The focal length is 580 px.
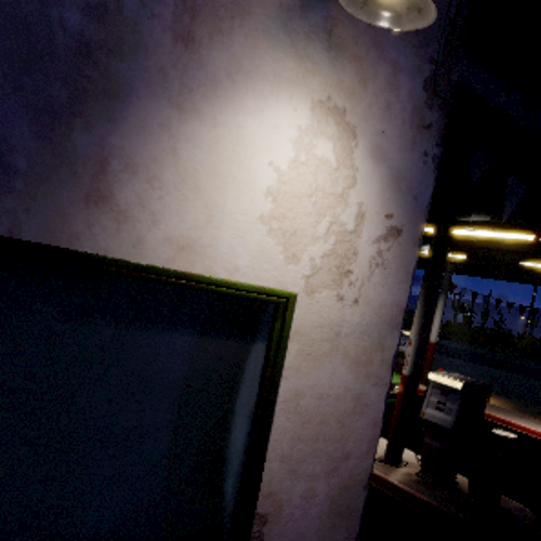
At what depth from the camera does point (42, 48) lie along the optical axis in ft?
8.54

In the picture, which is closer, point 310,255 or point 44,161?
point 44,161

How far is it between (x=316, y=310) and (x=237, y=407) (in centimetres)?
71

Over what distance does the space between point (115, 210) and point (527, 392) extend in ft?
70.1

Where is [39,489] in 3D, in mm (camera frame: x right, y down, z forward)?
(-1051, 1015, 2748)

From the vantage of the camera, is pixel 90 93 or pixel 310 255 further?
pixel 310 255

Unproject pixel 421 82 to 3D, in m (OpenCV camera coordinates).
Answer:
(0.92, -1.11, 3.62)

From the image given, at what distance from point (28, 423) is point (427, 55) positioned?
9.68ft

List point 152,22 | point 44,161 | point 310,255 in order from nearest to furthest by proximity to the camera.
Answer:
point 44,161 < point 152,22 < point 310,255

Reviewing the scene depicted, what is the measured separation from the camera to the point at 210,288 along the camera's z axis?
9.98 ft

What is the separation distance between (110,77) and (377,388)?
2.27 m

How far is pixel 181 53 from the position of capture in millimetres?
2877

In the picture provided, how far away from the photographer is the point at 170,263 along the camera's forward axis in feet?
9.59

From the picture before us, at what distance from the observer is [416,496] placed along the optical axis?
23.2 feet

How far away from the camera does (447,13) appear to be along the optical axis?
12.0 feet

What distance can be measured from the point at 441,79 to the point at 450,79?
0.08m

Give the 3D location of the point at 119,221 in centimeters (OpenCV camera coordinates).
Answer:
(-65, -20, 279)

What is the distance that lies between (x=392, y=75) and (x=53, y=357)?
2.37 metres

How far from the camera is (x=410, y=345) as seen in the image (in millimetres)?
8344

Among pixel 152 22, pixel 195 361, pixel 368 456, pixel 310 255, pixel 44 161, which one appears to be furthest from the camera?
pixel 368 456

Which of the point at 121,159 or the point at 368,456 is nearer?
the point at 121,159

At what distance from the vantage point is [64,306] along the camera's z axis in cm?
276

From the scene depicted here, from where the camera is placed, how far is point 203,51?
9.60 feet
